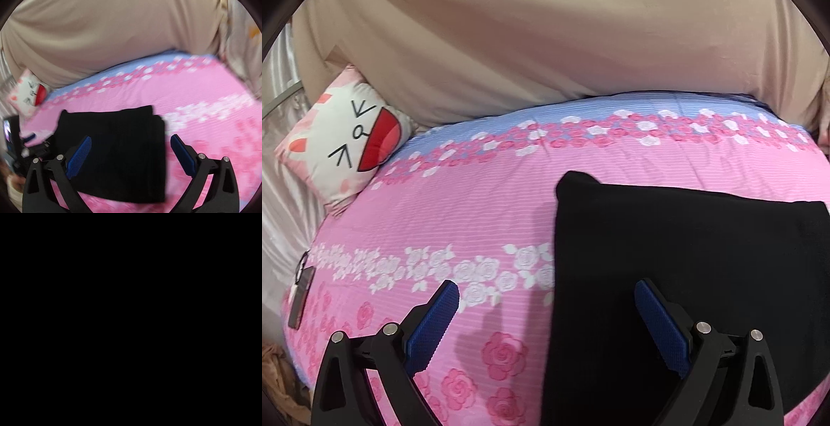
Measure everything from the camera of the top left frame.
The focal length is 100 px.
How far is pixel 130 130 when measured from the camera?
0.200 metres

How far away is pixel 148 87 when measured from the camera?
0.964 feet

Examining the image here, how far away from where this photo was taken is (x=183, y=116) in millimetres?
195

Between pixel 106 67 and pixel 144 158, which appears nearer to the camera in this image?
pixel 144 158

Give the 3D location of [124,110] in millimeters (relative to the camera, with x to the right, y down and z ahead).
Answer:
(-16, 6, 243)

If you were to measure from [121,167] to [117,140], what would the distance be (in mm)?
58

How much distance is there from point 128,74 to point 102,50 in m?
0.151

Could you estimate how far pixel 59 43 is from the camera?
0.957 feet

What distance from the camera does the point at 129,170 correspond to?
0.473 feet

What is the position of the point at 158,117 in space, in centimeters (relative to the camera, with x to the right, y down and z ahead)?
(5.7, 2.0, 20.6)

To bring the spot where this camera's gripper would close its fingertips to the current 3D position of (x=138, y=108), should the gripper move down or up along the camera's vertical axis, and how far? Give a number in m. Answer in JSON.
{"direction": "up", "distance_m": 0.036}

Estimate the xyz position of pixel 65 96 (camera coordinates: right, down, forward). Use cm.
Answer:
(-35.1, -5.9, 45.1)

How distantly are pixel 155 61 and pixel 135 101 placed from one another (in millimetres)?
244

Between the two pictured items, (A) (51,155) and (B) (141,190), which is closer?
(B) (141,190)

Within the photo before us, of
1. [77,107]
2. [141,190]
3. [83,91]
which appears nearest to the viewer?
[141,190]

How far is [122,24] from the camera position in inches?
10.79

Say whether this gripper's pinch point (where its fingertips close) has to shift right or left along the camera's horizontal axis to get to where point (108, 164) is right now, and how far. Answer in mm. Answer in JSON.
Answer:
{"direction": "left", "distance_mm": 43}

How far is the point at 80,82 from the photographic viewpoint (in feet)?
1.689

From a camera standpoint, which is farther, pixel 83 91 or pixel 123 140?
pixel 83 91

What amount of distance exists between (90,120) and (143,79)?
0.694 feet

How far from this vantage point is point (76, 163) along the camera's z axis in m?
0.072

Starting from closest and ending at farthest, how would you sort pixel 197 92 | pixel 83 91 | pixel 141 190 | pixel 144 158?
pixel 141 190, pixel 144 158, pixel 197 92, pixel 83 91

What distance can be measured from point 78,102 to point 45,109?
0.317 m

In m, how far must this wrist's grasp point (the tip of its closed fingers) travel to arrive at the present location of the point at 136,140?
0.059

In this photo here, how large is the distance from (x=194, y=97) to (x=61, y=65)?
1.923ft

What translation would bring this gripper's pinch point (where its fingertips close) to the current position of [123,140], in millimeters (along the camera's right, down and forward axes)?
(-15, 26, 59)

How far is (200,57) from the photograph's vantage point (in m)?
0.334
